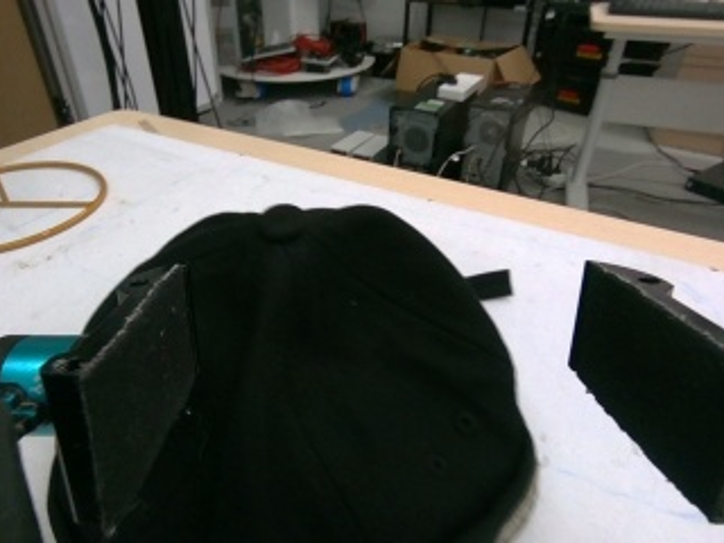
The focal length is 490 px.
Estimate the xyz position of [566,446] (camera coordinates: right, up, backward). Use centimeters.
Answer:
(9.1, -7.8, -22.4)

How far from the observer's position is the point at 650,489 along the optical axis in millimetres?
209

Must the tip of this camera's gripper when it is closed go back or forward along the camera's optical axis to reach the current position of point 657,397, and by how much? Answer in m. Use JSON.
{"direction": "back", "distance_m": 0.031}

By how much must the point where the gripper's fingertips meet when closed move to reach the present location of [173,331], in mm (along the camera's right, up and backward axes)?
(-36, -5, 26)

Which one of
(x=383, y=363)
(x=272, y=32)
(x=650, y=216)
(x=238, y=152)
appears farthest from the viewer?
(x=272, y=32)

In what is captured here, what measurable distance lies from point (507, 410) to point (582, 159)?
69.21 inches

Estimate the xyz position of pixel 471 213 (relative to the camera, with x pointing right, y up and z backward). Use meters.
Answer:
(0.086, 0.046, -0.394)

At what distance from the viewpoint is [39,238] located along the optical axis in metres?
0.35

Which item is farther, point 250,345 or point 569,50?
point 569,50

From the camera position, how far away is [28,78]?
1.60 m

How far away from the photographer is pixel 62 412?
60 millimetres

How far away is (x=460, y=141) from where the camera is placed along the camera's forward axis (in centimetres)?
168.1

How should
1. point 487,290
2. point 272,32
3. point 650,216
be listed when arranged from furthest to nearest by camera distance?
point 272,32 → point 650,216 → point 487,290

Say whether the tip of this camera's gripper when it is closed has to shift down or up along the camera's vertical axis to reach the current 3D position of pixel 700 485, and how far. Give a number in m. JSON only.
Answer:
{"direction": "down", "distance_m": 0.025}

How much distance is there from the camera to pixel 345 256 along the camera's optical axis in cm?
17.8

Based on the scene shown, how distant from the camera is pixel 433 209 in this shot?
1.310 ft

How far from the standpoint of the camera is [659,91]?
1610 mm

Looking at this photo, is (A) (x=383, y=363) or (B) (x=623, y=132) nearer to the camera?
(A) (x=383, y=363)

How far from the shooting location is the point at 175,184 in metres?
0.43

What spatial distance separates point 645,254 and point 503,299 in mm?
123

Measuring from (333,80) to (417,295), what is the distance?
117.55 inches

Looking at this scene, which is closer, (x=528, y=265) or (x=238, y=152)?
(x=528, y=265)

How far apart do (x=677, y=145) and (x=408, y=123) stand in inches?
58.56

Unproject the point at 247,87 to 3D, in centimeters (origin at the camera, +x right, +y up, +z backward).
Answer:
(-66.1, 106.5, -279.9)

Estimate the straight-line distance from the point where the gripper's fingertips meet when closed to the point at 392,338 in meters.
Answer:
0.08

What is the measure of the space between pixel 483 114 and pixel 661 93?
55.7cm

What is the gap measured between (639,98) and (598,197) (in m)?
0.39
